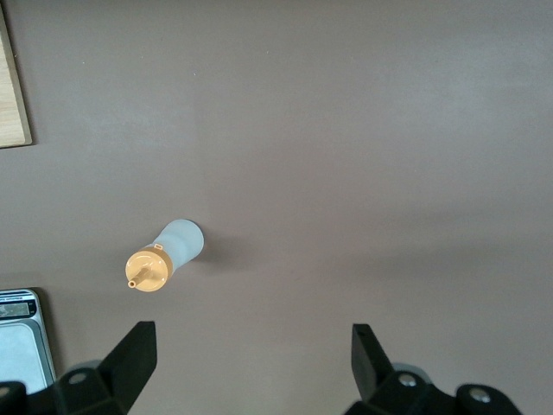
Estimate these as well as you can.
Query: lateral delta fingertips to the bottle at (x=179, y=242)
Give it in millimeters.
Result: left 126 millimeters
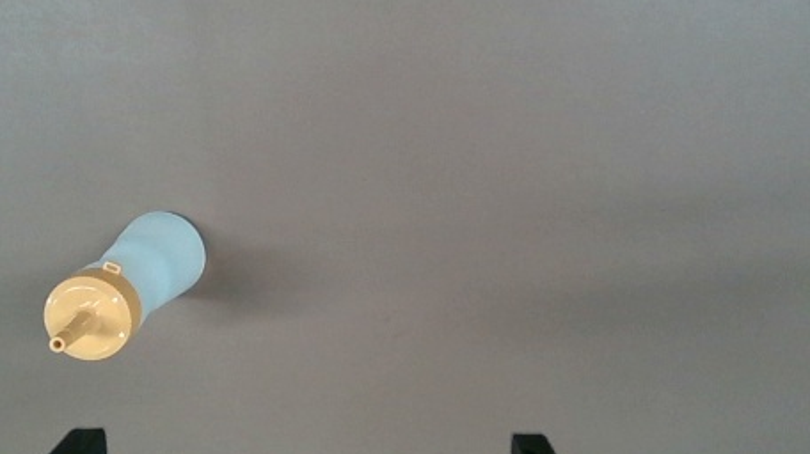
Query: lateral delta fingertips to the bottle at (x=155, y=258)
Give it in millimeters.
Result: left 126 millimeters
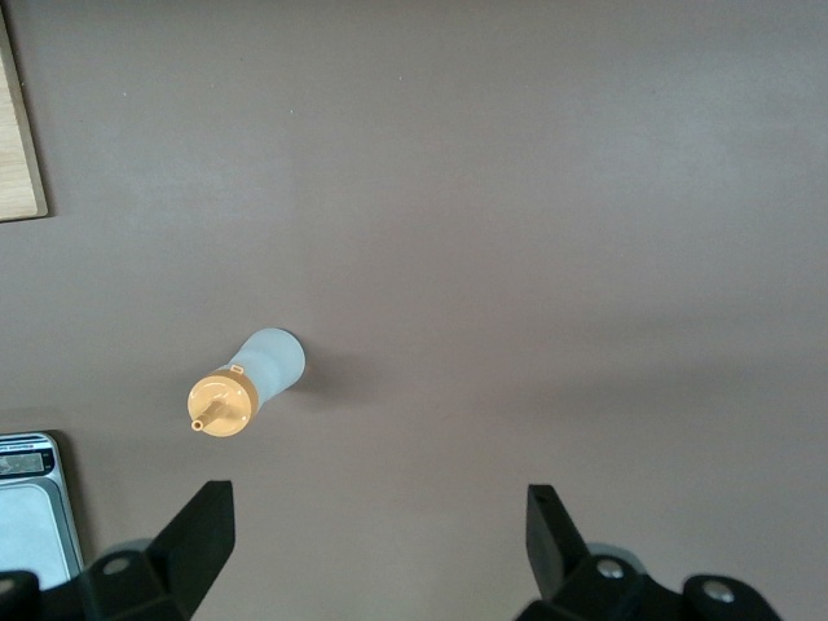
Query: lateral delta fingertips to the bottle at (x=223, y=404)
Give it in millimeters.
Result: left 144 millimeters
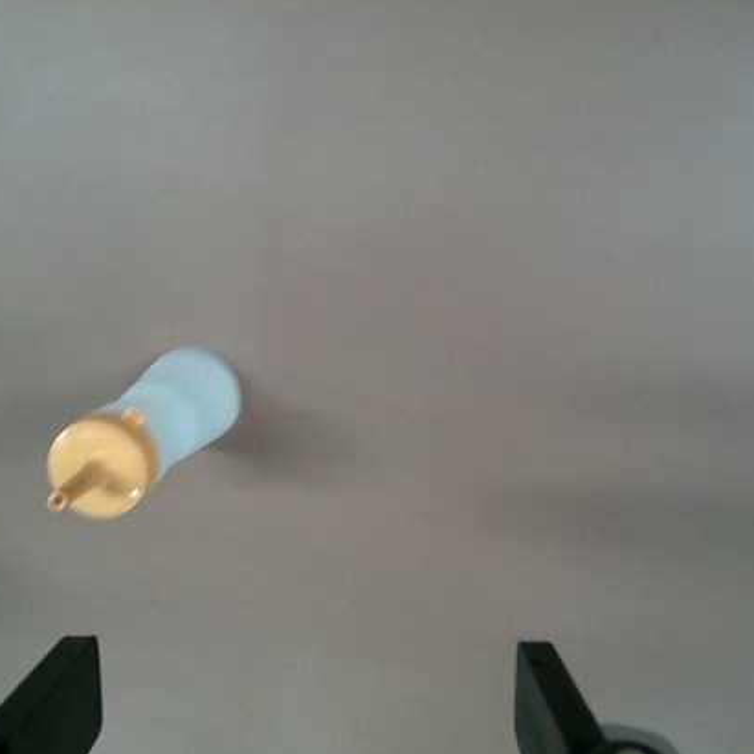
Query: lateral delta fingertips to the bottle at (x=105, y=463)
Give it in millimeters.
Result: left 117 millimeters
